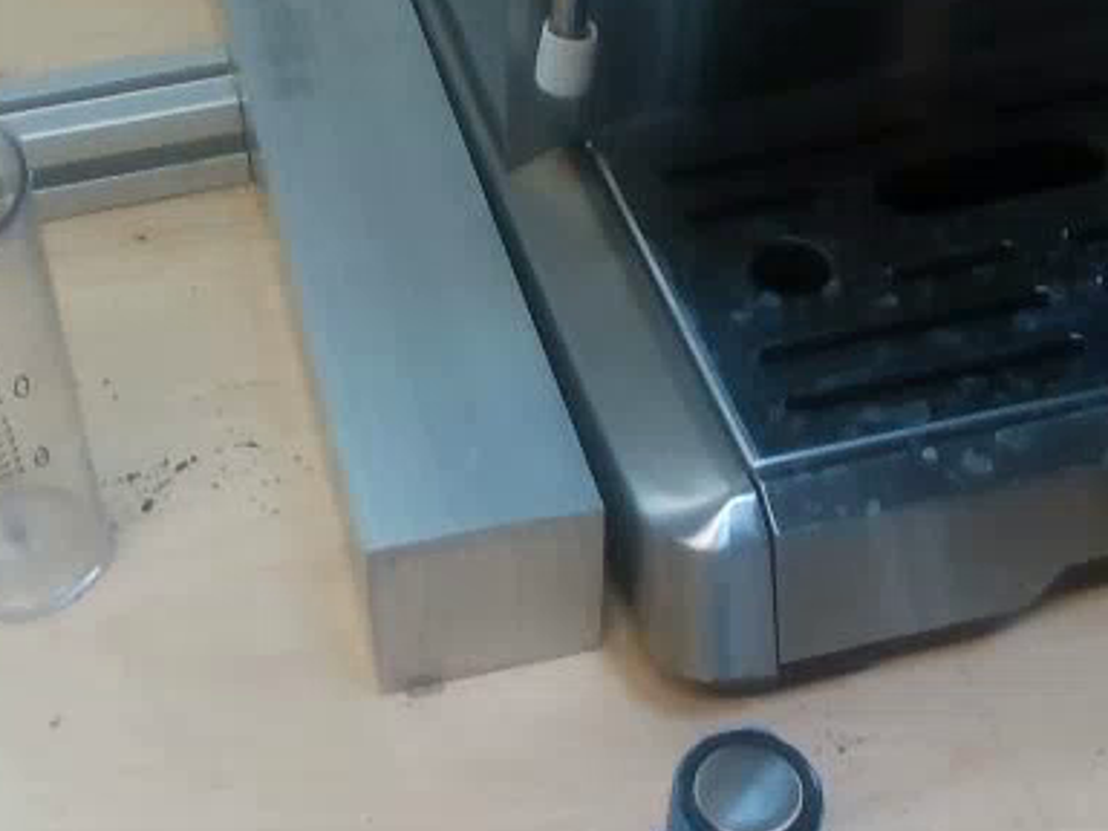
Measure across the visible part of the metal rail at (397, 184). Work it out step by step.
Actual span: about 5.0 cm
Opposite edges: (273, 215), (472, 167)
Span in pixels = sqrt((472 - 273)^2 + (215 - 167)^2) = 205 px
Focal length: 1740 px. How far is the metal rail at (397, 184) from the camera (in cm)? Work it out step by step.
Depth = focal length * actual span / span in pixels = 1740 * 5.0 / 205 = 42.4 cm
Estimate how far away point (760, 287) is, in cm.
38.7
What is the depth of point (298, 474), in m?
0.432
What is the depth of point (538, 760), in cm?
37.4
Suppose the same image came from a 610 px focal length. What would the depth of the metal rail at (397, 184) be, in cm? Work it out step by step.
Depth = focal length * actual span / span in pixels = 610 * 5.0 / 205 = 14.9 cm
